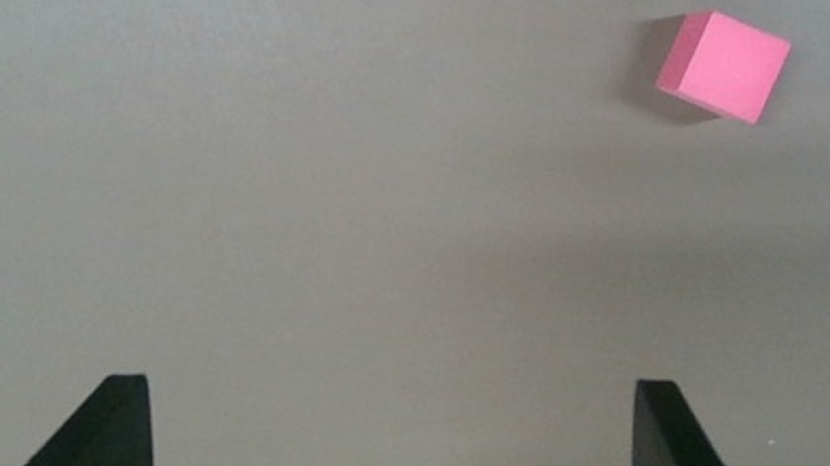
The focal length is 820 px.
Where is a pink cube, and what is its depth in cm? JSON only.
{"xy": [725, 64], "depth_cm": 55.8}
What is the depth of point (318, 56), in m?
0.616
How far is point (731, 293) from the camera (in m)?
0.632
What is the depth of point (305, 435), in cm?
63.9
